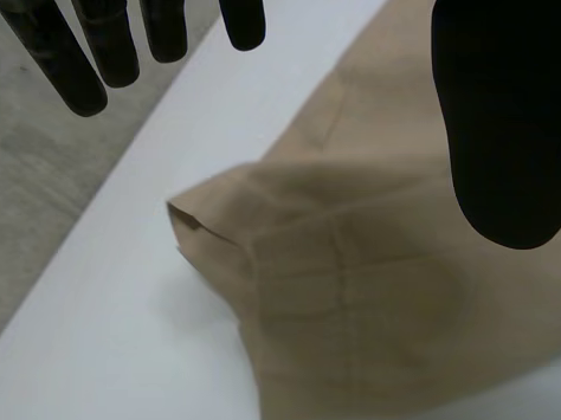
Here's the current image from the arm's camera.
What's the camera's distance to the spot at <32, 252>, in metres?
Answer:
0.519
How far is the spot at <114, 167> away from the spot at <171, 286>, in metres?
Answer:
0.306
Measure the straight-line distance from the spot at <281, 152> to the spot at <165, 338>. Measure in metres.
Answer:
0.154
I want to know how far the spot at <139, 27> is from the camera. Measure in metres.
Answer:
0.598
